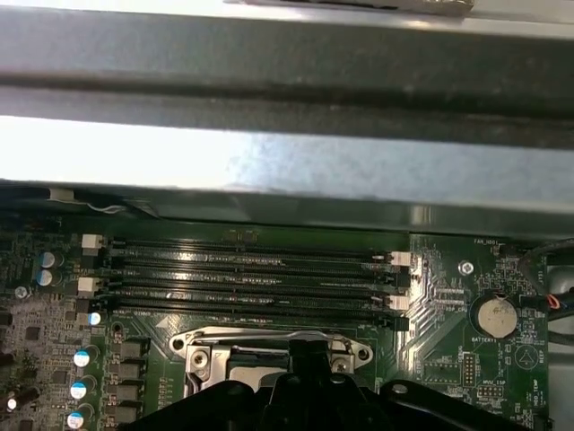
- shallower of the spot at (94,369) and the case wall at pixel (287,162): The case wall at pixel (287,162)
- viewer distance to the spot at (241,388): 107mm
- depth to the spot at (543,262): 186mm
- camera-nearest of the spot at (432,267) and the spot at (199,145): The spot at (199,145)
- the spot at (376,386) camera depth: 179mm
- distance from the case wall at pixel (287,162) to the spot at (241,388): 91mm
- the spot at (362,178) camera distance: 37mm
